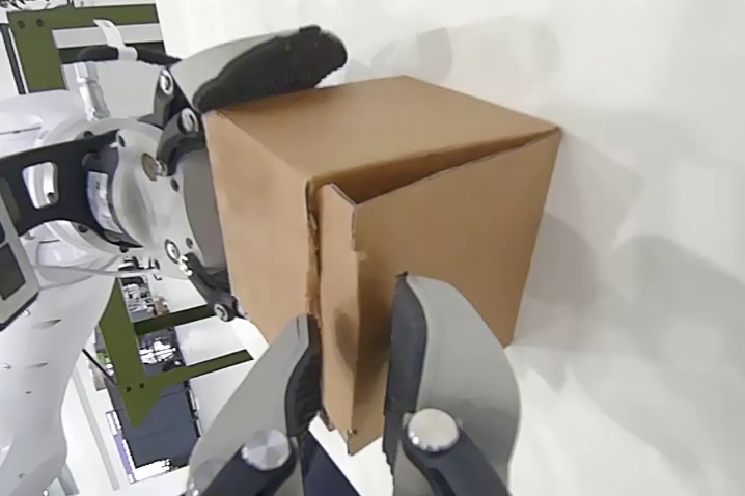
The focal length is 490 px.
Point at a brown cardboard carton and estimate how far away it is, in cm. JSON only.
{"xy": [351, 187], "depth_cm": 11.9}
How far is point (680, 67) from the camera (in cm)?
10.5
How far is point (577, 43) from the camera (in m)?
0.126
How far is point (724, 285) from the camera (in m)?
0.111
